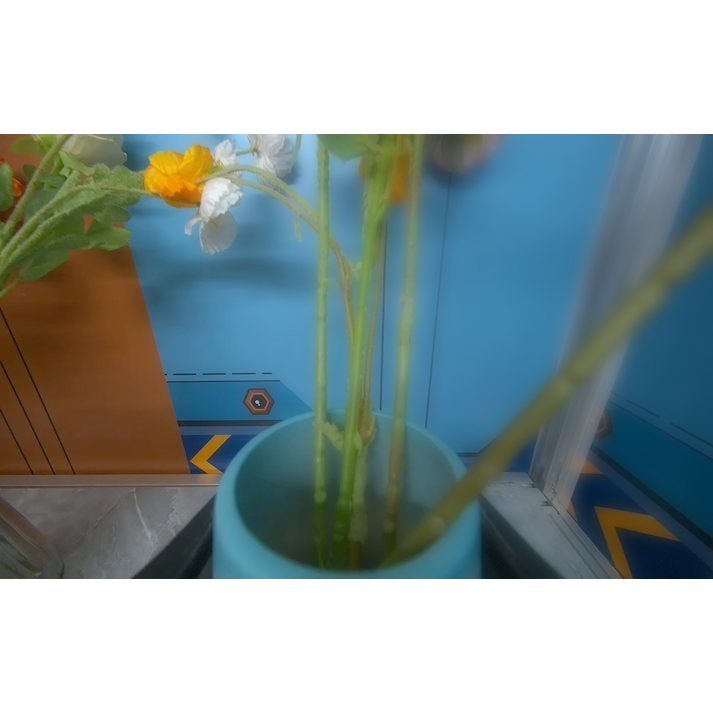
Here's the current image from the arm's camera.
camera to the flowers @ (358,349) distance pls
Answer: 87mm
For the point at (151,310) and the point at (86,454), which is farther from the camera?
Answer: The point at (86,454)
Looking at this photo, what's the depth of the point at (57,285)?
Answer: 329mm
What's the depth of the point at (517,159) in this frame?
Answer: 280mm
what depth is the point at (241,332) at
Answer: 349mm
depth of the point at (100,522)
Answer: 328mm
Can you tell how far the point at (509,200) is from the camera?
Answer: 294mm
